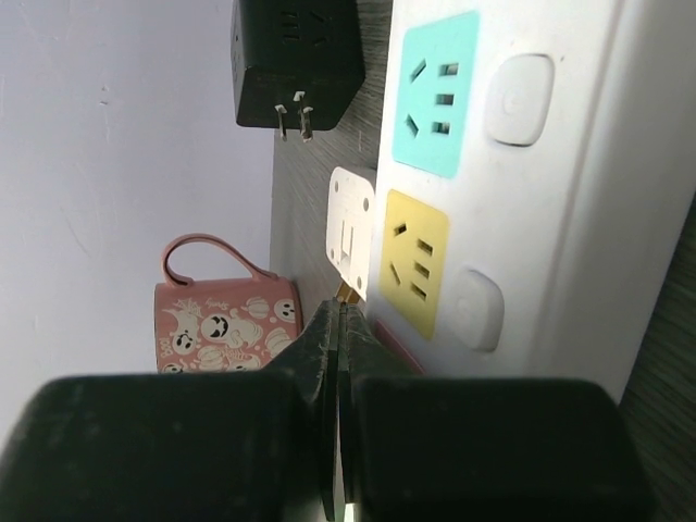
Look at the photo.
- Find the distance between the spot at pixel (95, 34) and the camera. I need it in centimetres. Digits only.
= 41.6
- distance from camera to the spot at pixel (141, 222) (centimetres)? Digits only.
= 52.0
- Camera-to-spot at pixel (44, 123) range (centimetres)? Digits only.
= 43.9
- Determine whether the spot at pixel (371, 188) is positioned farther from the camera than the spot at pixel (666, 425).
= yes
